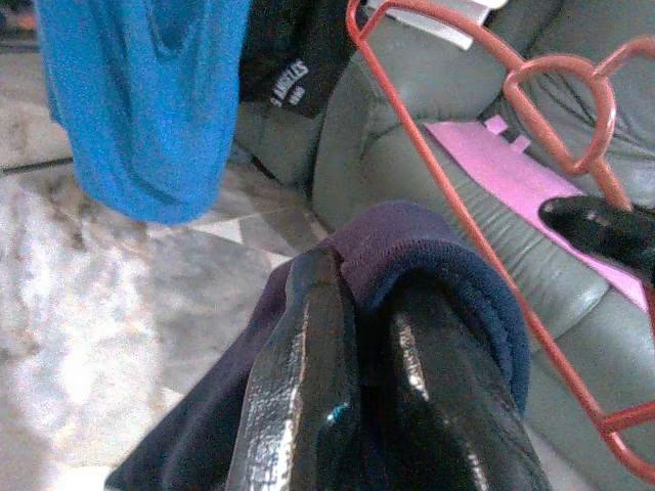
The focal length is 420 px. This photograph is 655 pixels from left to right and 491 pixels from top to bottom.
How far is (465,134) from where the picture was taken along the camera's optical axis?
1016mm

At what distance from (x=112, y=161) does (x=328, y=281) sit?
88.1 centimetres

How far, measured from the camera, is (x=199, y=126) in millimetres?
821

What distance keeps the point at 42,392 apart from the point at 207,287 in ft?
1.213

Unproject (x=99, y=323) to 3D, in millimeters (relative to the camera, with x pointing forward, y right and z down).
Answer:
(854, -479, 163)

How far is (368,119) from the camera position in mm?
927

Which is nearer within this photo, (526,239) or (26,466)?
(26,466)

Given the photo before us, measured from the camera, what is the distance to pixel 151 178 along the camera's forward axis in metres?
0.851

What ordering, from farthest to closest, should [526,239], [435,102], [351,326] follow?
[435,102]
[526,239]
[351,326]

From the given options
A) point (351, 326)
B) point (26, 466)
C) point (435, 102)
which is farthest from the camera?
point (435, 102)

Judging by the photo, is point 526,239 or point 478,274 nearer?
point 478,274

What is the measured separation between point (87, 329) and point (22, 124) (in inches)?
28.76

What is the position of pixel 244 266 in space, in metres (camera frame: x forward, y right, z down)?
(1.058, -0.221, 0.055)

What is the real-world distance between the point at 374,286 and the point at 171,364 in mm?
872

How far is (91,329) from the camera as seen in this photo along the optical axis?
841 millimetres

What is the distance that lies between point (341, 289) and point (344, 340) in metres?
0.011

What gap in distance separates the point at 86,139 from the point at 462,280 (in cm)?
90.0

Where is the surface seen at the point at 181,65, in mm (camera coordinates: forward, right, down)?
(769, -278, -335)

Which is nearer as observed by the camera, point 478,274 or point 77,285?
point 478,274

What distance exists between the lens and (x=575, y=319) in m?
0.778

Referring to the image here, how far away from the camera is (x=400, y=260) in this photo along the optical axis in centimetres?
6.8

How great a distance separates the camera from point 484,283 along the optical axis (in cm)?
7.0

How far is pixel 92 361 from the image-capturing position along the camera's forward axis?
80.1cm
